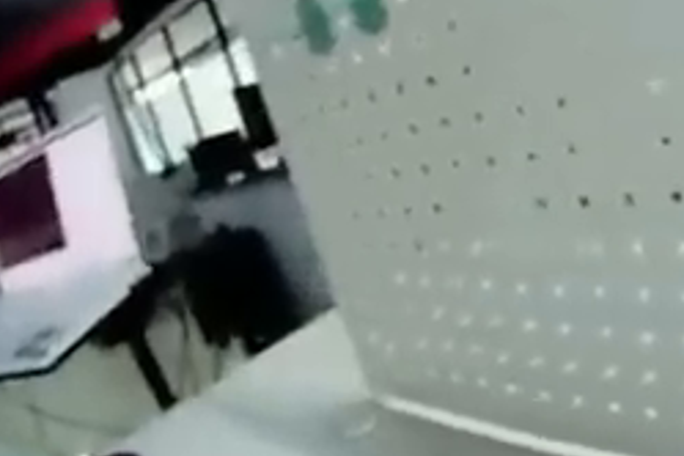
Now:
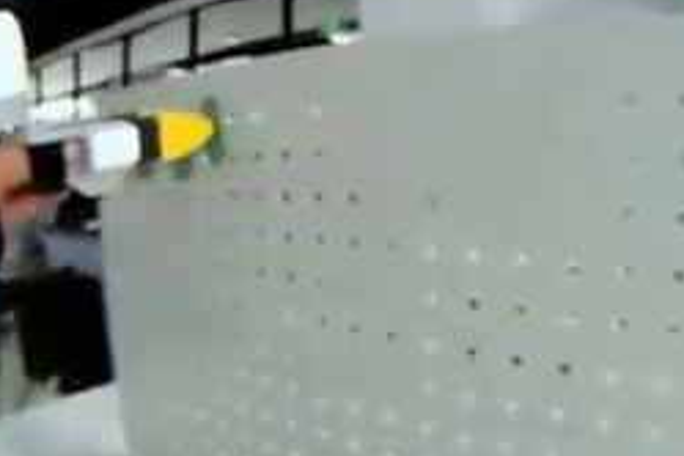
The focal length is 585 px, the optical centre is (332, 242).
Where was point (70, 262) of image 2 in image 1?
[221, 221]
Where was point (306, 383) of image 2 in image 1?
[606, 236]
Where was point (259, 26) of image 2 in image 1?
out of view
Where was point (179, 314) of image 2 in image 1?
[411, 203]
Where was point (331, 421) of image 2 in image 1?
[647, 276]
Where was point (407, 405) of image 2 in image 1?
out of view
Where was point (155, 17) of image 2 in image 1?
out of view
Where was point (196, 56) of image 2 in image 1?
out of view
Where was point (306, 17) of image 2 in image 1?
out of view
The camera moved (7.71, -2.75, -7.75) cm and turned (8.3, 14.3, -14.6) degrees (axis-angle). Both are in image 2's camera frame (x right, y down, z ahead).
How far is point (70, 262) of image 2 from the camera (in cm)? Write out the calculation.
Match in image 1: (221, 221)
Lens distortion: too large to triangulate
Depth ≈ 279.2 cm
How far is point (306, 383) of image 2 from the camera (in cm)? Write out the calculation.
Match in image 1: (606, 236)
Lens distortion: too large to triangulate
Depth ≈ 37.5 cm
